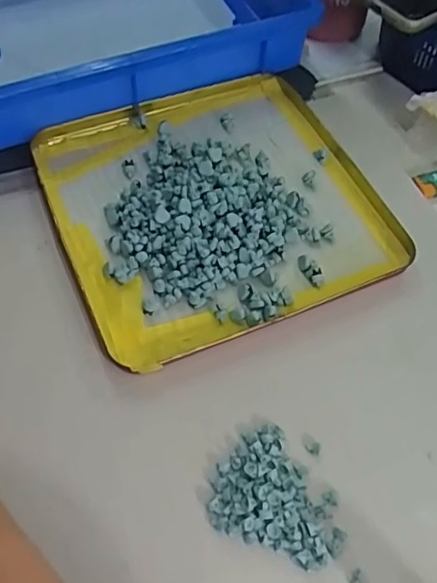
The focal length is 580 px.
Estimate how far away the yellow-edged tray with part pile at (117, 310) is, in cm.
45.0
